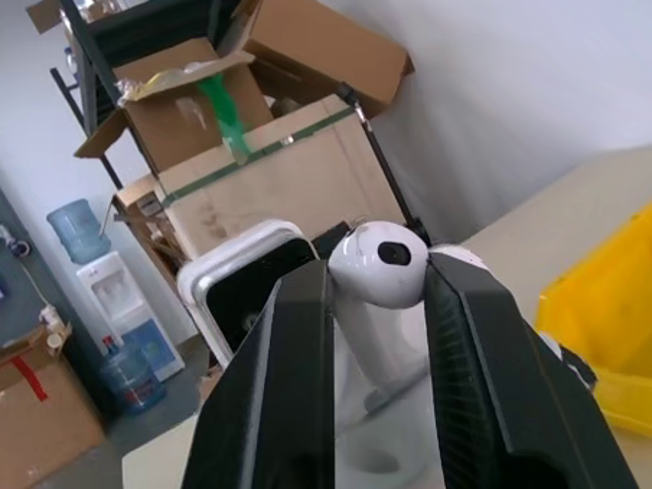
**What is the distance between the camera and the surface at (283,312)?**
7.5 centimeters or so.

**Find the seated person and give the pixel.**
I don't see a seated person.

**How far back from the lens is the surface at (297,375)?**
It's about 6.5 centimeters away.

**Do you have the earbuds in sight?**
Yes.

